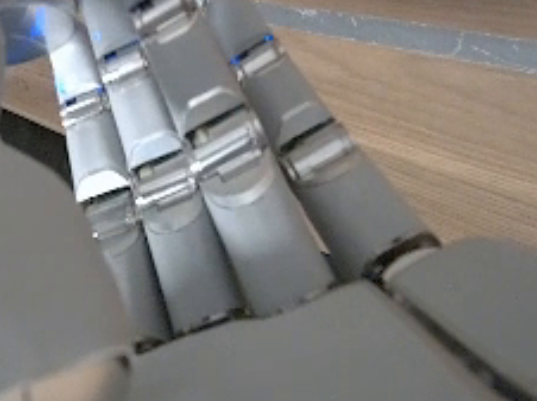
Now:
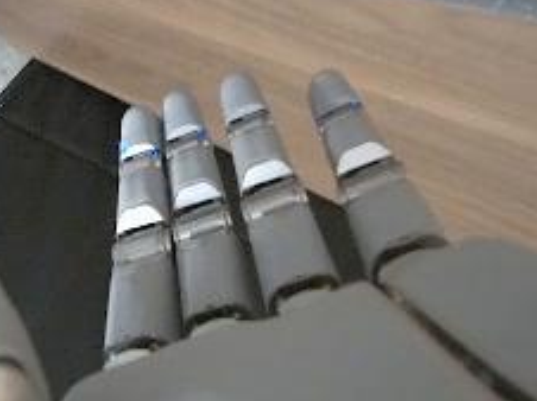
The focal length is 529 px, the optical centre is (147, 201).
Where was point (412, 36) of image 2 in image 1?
[371, 81]
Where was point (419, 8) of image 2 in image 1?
[377, 53]
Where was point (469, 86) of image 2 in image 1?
[430, 129]
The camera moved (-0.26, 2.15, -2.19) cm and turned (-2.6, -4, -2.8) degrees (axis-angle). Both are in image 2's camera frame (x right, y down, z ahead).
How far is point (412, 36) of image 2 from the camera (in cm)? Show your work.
Same point in image 1: (371, 81)
Lens distortion: small, but non-square pixels can throw off triangulation
Estimated depth ≈ 35.6 cm
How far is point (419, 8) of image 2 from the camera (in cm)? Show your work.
Same point in image 1: (377, 53)
Lens distortion: small, but non-square pixels can throw off triangulation
Estimated depth ≈ 33.8 cm
